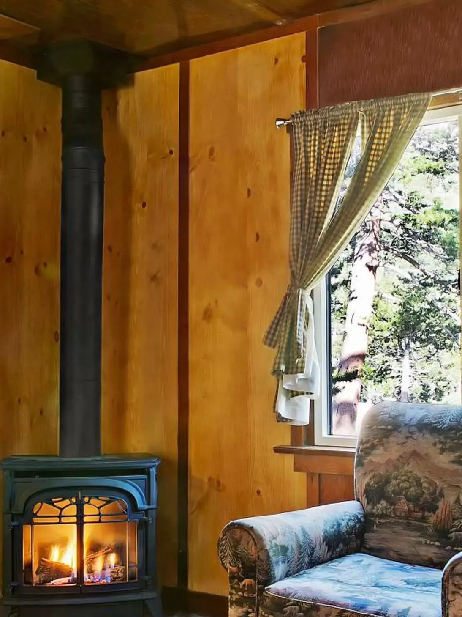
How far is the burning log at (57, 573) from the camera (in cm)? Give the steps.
Opposite edges: (35, 574), (74, 574)
True span ≈ 16.3 cm
Span in the image = 74 - 35 = 39 px
Focal length ≈ 850 px
Distance = focal length × true span / span in the image = 850 × 16.3 / 39 = 355.3 cm
